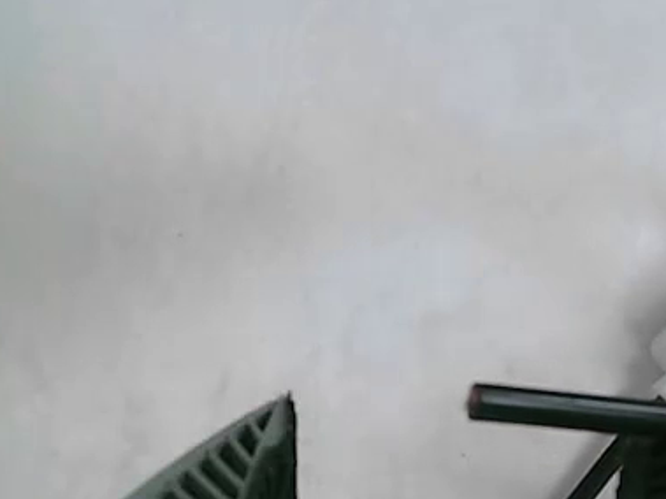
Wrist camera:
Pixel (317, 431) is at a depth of 21 cm.
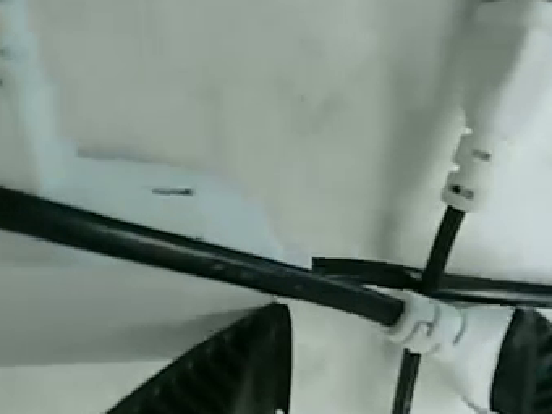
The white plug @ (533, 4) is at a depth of 12 cm.
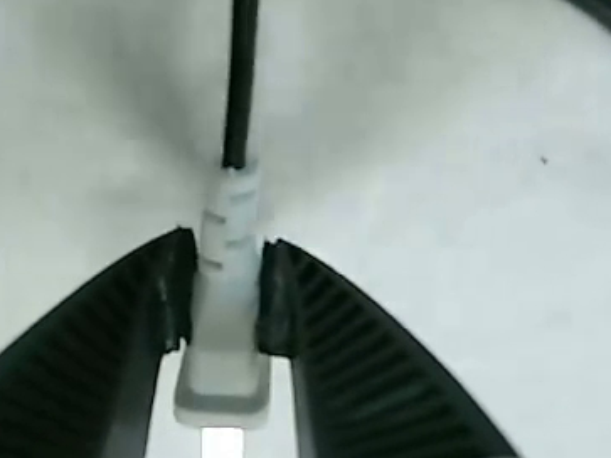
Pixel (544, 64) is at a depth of 12 cm.
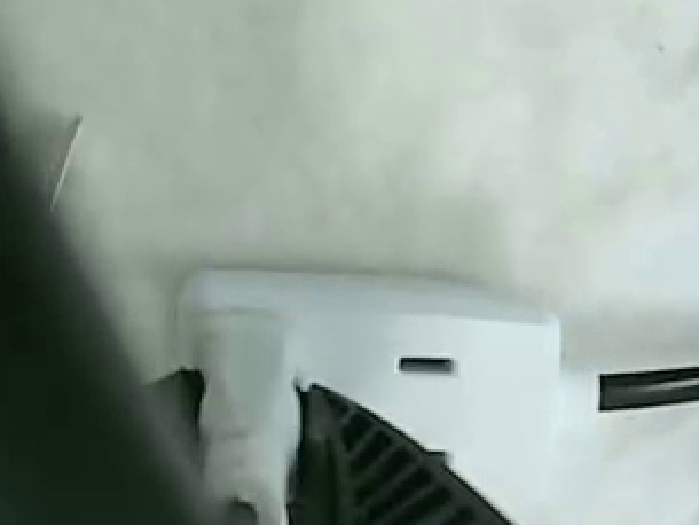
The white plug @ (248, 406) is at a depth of 12 cm.
